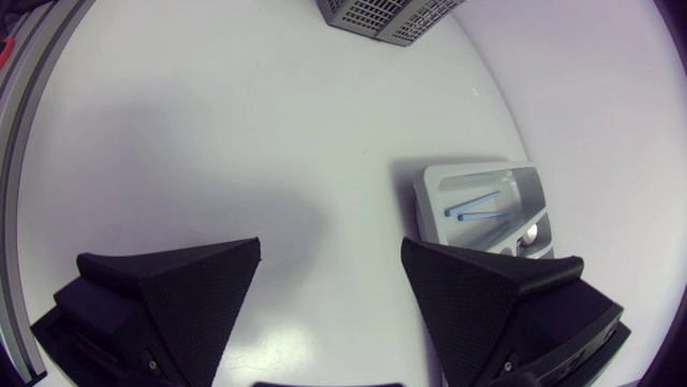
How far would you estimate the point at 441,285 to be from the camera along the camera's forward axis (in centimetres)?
6.9

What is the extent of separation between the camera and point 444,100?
0.31 metres

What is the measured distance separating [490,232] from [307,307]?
24.7 cm

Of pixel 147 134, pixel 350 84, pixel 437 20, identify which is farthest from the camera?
pixel 437 20

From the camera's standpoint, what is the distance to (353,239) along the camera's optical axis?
0.543 feet

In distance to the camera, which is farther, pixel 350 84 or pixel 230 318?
pixel 350 84

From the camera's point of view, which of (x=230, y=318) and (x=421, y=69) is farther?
(x=421, y=69)

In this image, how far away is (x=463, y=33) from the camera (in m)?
0.59

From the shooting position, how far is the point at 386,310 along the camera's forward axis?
0.16 m

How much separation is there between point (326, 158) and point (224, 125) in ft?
0.25

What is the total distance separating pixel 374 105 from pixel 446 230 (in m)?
0.14

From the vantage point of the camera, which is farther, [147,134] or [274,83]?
[274,83]

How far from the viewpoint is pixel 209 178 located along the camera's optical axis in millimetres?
129

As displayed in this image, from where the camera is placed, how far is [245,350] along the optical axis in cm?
10.7

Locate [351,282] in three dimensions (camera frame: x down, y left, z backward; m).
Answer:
(0.068, -0.012, -0.154)

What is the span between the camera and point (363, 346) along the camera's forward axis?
14.2cm

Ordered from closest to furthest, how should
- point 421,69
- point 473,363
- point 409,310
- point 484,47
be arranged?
point 473,363 < point 409,310 < point 421,69 < point 484,47

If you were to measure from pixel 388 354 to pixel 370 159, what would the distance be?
0.16 meters

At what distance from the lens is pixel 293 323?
4.98 inches

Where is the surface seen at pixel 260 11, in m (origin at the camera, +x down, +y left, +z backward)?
(-0.167, 0.072, -0.190)

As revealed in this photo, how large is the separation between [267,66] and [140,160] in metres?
0.12

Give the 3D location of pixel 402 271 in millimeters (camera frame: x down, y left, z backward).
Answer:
(71, -54, -179)

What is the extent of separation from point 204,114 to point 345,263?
0.14m
